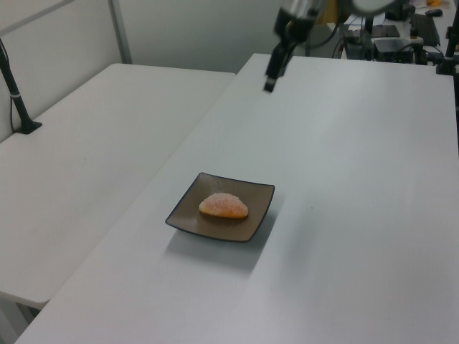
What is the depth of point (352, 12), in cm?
75.4
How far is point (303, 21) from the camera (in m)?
0.848
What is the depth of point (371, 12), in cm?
73.6
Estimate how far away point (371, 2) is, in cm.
71.6
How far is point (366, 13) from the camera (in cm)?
74.2
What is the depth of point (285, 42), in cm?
87.6
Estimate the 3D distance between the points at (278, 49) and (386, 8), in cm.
21.3
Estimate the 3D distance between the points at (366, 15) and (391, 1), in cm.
4.5
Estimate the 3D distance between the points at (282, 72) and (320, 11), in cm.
18.8
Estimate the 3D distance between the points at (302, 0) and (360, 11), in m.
0.124
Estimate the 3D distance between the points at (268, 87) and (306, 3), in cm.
18.7
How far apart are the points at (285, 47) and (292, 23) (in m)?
0.050
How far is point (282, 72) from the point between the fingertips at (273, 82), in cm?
4.5
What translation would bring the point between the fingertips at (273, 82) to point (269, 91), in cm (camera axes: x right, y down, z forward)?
-1.3, 2.8, -3.8
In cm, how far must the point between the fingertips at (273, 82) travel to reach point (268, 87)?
5.5
